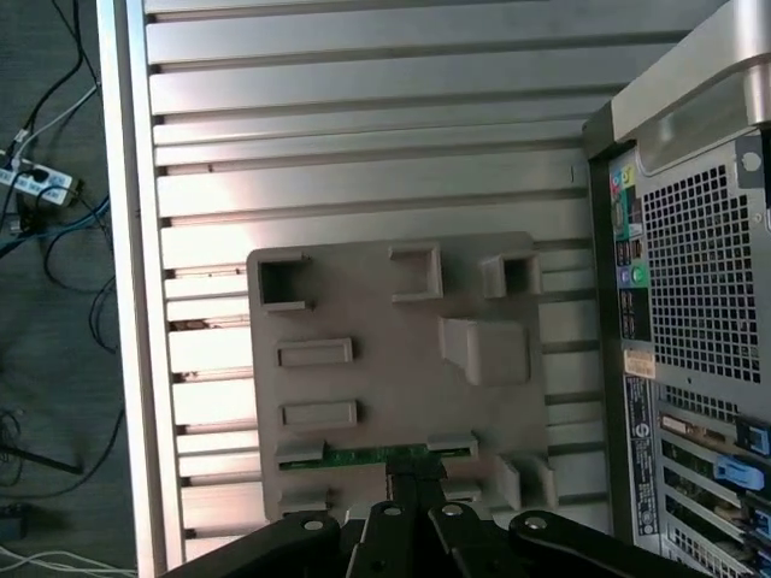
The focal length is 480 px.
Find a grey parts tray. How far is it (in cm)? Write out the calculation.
Position in the image: (394, 348)
Edges: (257, 386), (541, 368)
Apparent span = √((541 − 257)² + (386 − 368)²) = 285 px
True span ≈ 21.4 cm
Distance = focal length × true span ÷ apparent span = 480 × 21.4 ÷ 285 = 36.0 cm
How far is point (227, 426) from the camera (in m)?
0.364
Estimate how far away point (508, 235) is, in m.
0.363
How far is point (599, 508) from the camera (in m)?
0.367
